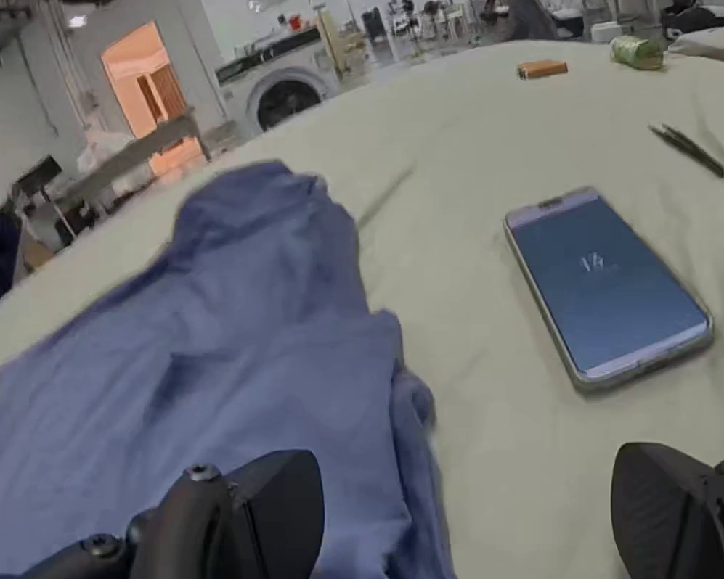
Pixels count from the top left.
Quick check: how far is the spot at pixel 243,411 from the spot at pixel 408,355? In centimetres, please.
9.9

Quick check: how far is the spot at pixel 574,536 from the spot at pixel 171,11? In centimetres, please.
765.4

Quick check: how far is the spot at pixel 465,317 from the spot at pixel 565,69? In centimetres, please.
59.1

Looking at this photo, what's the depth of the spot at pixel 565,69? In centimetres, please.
57.5

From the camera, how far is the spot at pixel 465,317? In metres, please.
0.230

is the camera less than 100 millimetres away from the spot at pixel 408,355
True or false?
False

